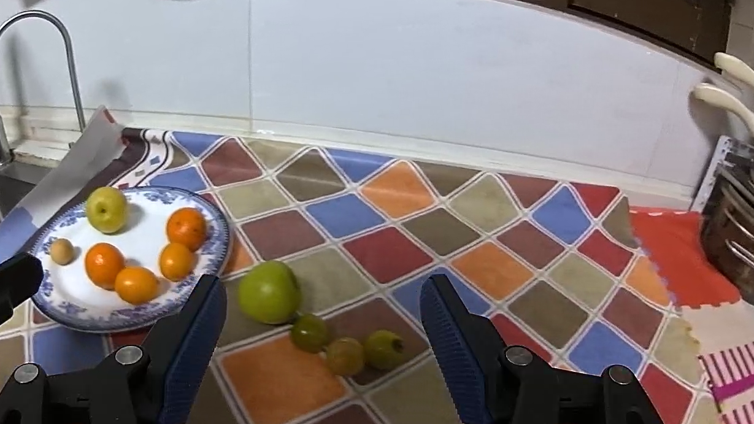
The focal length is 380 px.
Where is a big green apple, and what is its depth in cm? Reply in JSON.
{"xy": [269, 292], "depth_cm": 26.3}
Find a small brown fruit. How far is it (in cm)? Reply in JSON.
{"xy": [61, 250], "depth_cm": 29.8}
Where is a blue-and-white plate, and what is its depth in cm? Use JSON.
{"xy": [219, 240], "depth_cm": 34.7}
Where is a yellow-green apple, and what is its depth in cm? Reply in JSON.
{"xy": [106, 209], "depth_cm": 33.8}
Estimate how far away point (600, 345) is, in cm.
24.7
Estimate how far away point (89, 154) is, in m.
0.445
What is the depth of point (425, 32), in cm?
39.9
